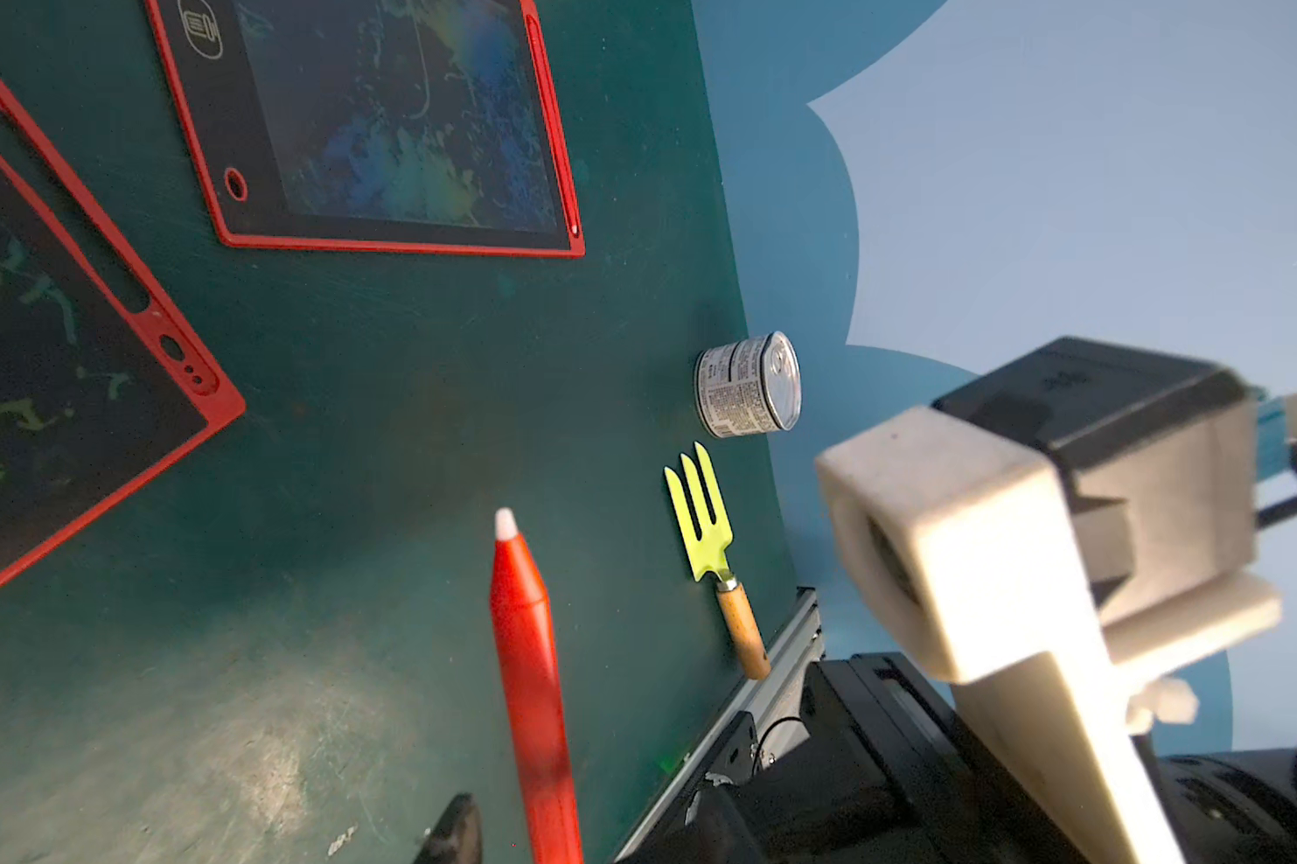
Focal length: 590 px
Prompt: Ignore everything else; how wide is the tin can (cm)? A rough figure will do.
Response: approx. 9 cm

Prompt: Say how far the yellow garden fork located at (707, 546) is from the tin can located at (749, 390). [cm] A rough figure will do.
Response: approx. 12 cm

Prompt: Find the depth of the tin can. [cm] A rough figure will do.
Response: approx. 45 cm

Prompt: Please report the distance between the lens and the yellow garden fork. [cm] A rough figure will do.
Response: approx. 47 cm

